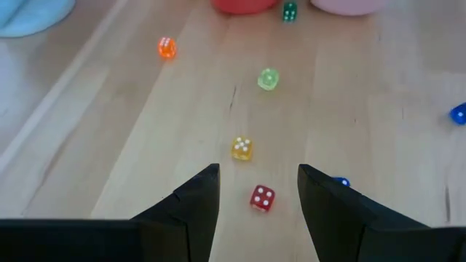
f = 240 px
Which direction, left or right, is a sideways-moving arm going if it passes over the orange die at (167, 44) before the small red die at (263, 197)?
right
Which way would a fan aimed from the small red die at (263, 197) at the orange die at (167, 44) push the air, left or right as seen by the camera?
left
